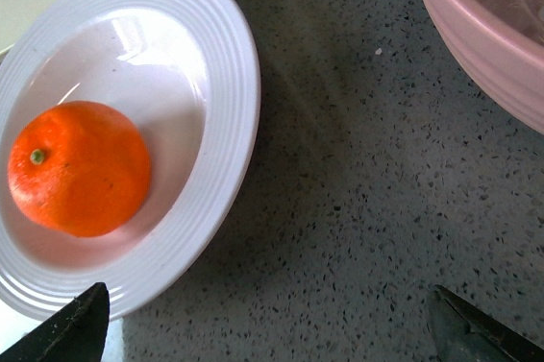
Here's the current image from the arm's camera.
When the orange at (79, 162) is dragged toward the photo's centre, which side of it leads, left or right?
Right
Poking the orange at (79, 162) so it moves away from the image's vertical centre line: left or right side?
Right
